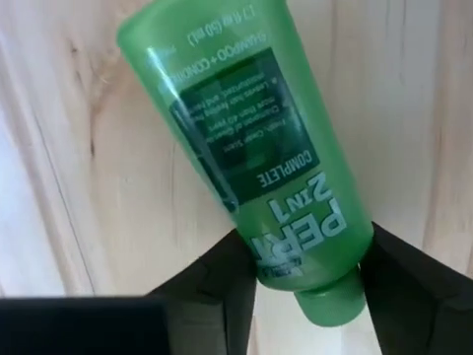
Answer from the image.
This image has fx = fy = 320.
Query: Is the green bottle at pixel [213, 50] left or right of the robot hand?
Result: Left
